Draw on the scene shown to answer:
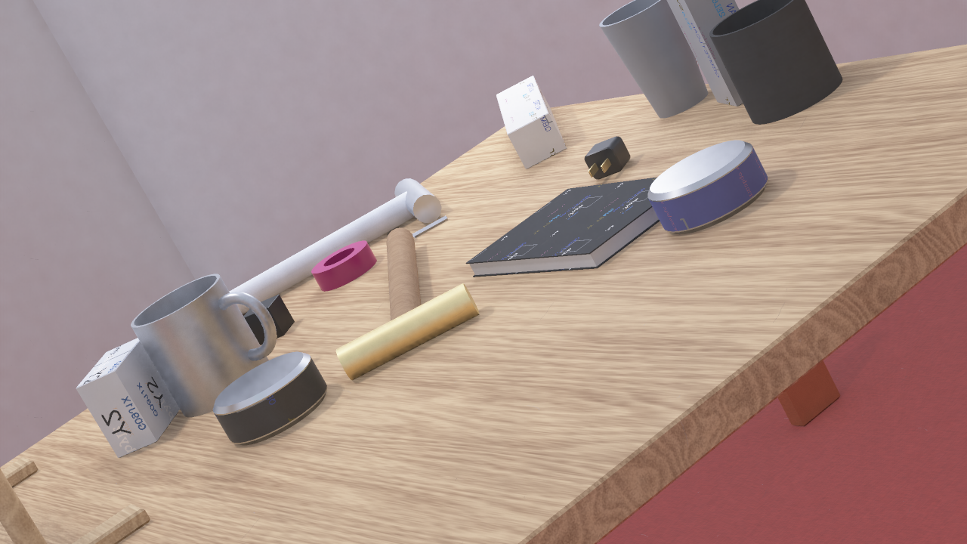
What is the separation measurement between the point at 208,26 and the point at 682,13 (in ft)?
12.66

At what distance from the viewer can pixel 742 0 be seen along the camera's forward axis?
16.645ft

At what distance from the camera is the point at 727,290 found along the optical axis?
4.594 ft

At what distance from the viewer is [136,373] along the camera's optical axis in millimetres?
1770

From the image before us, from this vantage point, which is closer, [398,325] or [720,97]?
[398,325]

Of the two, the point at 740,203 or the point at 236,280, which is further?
the point at 236,280

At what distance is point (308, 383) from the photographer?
1614 mm

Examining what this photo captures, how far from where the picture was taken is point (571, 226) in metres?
1.68

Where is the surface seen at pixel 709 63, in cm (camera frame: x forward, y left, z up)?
(182.2, -19.2, 17.8)

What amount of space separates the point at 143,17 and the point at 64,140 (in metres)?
0.38

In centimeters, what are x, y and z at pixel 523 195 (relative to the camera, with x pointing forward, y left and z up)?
(190.4, -3.6, 6.8)

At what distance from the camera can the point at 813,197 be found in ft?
4.89

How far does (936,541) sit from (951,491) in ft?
0.43

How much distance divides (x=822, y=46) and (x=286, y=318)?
1.724 feet

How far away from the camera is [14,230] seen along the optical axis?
5306mm

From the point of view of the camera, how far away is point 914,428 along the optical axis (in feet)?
10.73

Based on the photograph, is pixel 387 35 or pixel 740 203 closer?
pixel 740 203
